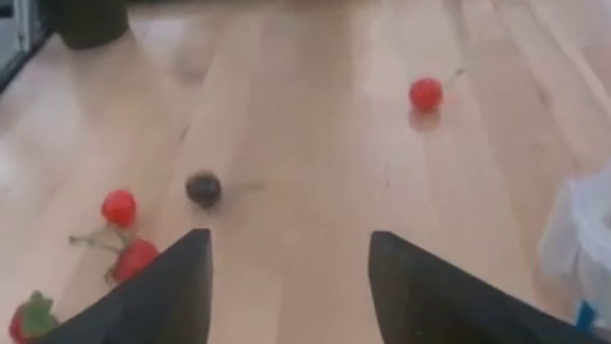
How far away from the viewer does the spot at (244,64) sit? I need it in cm.
The camera is separated from the spot at (244,64) by 49.8cm.

Calculate the distance from the spot at (288,201) to the spot at (421,165). I need it in cm.
Measured point to point, the spot at (288,201) and the spot at (421,165) are 9.9cm apart.

Please determine whether the spot at (198,133) is closer to the camera than the spot at (284,338). Write 1 for yes and 0 for no.
0

Is it more than 29cm from the camera to the spot at (421,165)? Write 1 for yes and 0 for no.
1

The spot at (337,273) and the spot at (288,201): which one is nearer to the camera?
Measured from the camera, the closer of the spot at (337,273) and the spot at (288,201) is the spot at (337,273).

distance from camera to the spot at (297,212)? I need it in cm.
The camera sees the spot at (297,212) at a depth of 33.9cm.

Using depth, how far is the spot at (337,273) from the spot at (297,212)? I need it in cm.
A straight line from the spot at (337,273) to the spot at (297,212) would be 5.7cm long.

